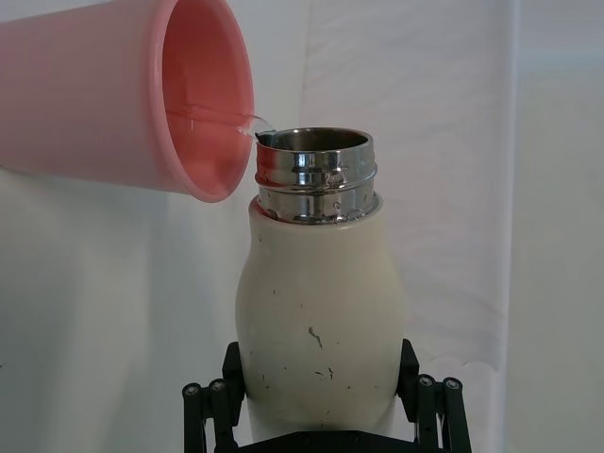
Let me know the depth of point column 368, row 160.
About 0.119 m

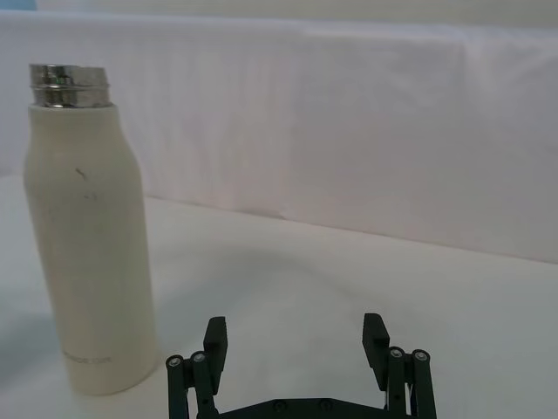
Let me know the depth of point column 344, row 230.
About 0.555 m

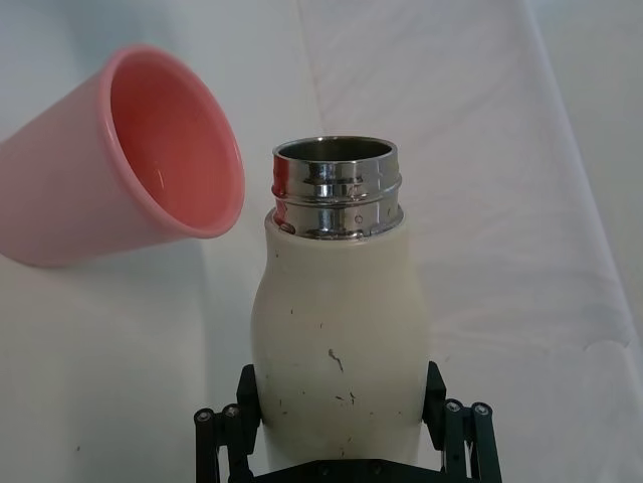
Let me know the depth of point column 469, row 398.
About 0.471 m

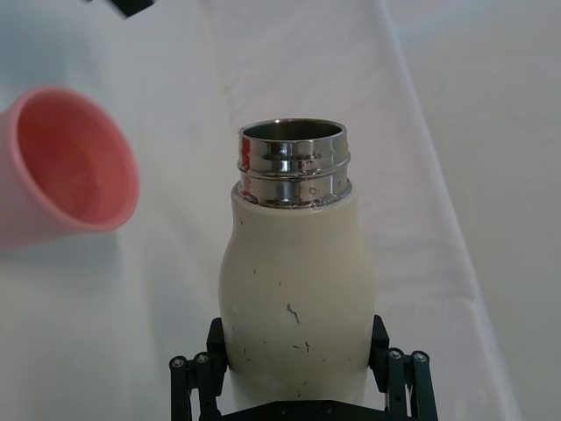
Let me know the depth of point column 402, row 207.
About 0.501 m

